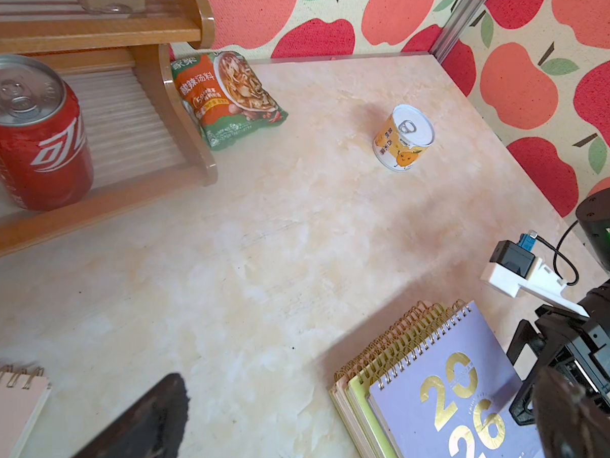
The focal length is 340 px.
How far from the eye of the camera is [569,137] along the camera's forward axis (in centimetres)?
60.7

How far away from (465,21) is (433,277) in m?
0.594

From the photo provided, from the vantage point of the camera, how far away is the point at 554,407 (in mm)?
81

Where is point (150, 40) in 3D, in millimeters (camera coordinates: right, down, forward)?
(-109, -127, 252)

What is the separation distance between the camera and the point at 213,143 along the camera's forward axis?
1.323 feet

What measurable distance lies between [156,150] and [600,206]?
44.5 cm

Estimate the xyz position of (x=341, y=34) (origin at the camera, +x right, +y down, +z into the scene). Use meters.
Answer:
(0.068, -0.335, 0.594)

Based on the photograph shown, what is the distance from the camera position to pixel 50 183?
289mm

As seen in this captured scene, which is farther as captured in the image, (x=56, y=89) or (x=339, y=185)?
(x=339, y=185)

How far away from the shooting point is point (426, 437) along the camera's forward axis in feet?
0.938

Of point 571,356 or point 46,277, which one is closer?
point 571,356

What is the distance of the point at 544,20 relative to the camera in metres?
0.576

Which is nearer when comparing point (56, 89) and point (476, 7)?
point (56, 89)

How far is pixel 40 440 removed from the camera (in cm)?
27.4

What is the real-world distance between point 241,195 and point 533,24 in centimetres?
66.3

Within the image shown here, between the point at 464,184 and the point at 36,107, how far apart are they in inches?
21.28

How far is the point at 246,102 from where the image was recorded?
0.436 metres

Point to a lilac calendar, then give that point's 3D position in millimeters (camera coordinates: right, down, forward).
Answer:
(453, 417), at (131, 153, 298)
